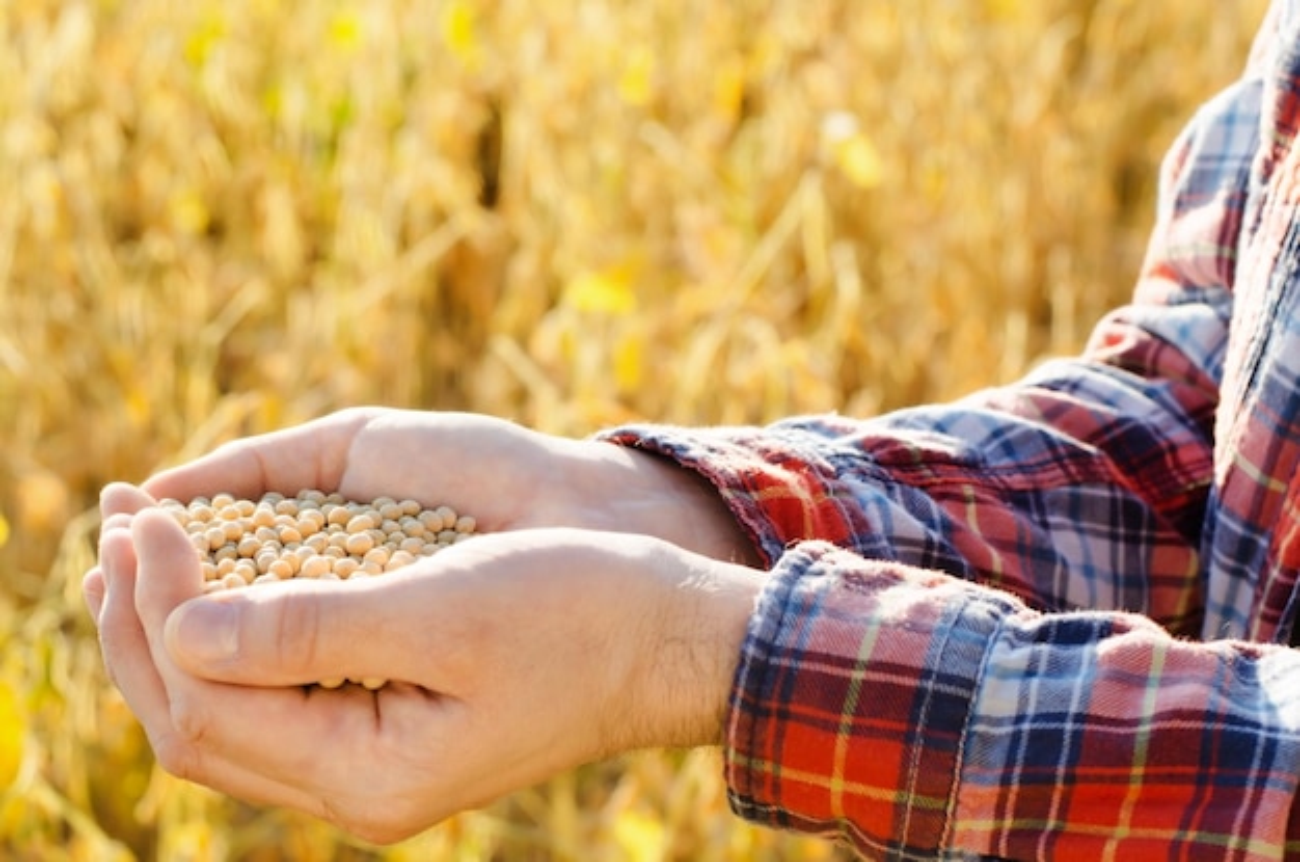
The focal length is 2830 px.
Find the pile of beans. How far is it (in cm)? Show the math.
Position in the image: (310, 536)
Edge pixels: (190, 536), (472, 532)
Size in pixels = sqrt((472 - 190)^2 + (536 - 532)^2) = 282 px
True size: about 8.4 cm
Distance = focal length * true size / size in pixels = 2830 * 8.4 / 282 = 84.3 cm
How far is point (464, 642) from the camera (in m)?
0.738
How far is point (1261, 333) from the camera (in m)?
0.830
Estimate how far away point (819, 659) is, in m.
0.733
